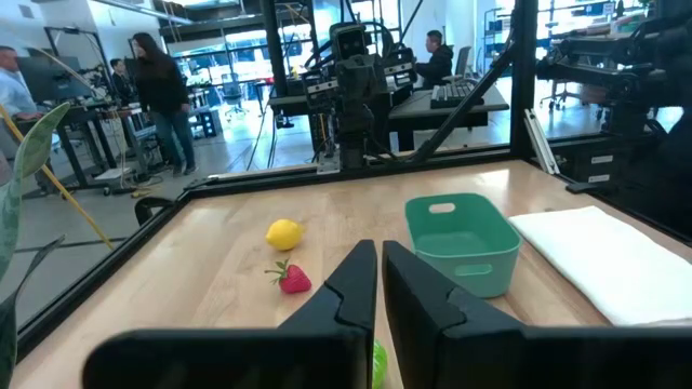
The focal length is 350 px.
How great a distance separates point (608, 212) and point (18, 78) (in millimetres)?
4592

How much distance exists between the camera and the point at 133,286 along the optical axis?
45.0 cm

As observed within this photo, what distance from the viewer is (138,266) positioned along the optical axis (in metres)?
0.502

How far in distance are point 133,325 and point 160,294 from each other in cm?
5.4

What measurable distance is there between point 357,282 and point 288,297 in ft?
1.105

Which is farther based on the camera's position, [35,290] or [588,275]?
[35,290]

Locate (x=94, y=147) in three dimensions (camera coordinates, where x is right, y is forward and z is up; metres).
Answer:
(-2.631, 3.587, 0.523)

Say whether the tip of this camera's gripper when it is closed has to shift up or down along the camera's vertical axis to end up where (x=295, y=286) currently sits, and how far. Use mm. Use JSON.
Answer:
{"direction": "down", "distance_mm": 80}

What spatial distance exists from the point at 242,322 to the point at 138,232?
1.092 ft

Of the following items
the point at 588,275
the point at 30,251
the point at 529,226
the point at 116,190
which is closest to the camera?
the point at 588,275

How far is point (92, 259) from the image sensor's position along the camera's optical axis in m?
2.341

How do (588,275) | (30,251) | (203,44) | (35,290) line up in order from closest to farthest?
(588,275) → (35,290) → (30,251) → (203,44)

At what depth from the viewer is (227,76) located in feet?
14.142

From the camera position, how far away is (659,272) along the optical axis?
337 millimetres

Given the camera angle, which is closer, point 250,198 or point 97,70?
point 250,198

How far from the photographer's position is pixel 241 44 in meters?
4.206

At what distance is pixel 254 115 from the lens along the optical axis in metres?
4.488

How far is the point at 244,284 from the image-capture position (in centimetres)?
42.6

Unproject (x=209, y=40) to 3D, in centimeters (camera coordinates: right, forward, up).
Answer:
(-169.1, 421.1, 190.8)

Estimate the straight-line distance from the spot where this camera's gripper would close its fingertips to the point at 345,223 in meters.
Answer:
0.448

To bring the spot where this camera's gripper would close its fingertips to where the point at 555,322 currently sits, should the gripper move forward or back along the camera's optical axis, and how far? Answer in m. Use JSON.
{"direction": "forward", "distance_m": 0.198}

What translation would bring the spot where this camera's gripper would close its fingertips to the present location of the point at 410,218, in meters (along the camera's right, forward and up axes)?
(0.068, 0.339, -0.008)

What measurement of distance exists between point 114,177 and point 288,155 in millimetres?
1788

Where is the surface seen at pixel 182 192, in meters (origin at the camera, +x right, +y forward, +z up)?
(-0.357, 0.748, 0.011)

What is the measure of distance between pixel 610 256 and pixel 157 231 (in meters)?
0.659

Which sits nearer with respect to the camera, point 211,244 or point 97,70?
point 211,244

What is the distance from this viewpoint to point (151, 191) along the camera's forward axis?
11.073 feet
